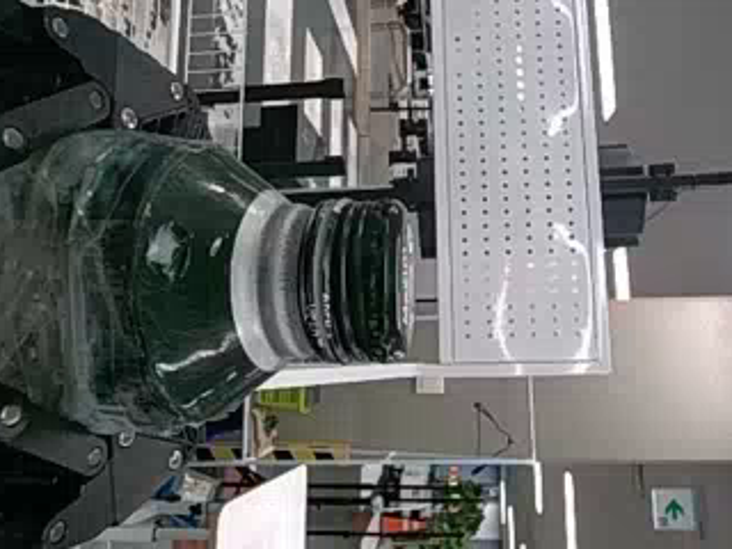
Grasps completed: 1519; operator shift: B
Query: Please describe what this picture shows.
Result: The picture, which appears turned on its side, shows a clear, dark-tinted bottle between black gripper jaws, with a white perforated panel and a cluttered indoor workspace behind it.
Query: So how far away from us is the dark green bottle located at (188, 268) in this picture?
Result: 4.1 inches
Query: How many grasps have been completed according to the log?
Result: According to the log, 1519 grasps have been completed.
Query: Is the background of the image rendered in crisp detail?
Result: No, the background appears rather soft and lacks fine detail.
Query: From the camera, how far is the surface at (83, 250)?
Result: 4.1 inches
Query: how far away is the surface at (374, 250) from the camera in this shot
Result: 4.3 inches
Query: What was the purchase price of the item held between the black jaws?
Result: The price cannot be determined from the photo.
